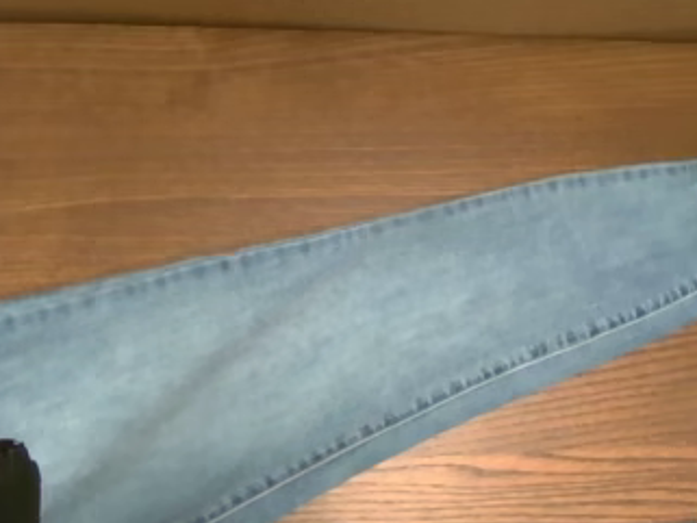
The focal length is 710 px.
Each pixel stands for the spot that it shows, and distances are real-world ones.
Pixel (239,265) is how far from pixel (622,406)? No need to be exact.
32 cm

how far is it pixel (44,33) to pixel (602,415)
No need to be exact.
56 cm

What distance is pixel (622,406) from the camera at? No need to be exact.
55 cm

Looking at this photo, what's the depth of pixel (480,161)? No need to be exact.
61 cm

How far off is pixel (96,335) from pixel (480,161)? No need to be exact.
34 cm

Guess how far pixel (239,265) is from the lens. No need to be exact.
56 cm

How far does the camera sit from pixel (96,335)? No need to be exact.
53 cm

